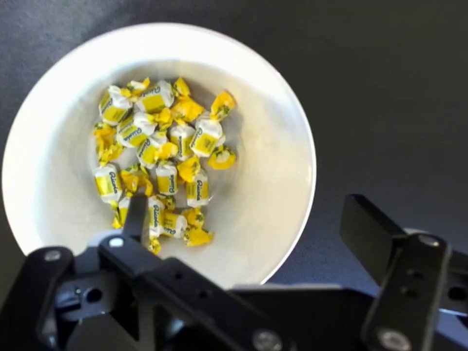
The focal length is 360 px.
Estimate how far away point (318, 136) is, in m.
0.267
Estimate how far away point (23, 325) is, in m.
0.081
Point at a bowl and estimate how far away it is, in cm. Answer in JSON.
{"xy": [266, 155], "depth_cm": 21.6}
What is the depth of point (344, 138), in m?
0.269
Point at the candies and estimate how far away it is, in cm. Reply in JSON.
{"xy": [166, 178], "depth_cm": 23.5}
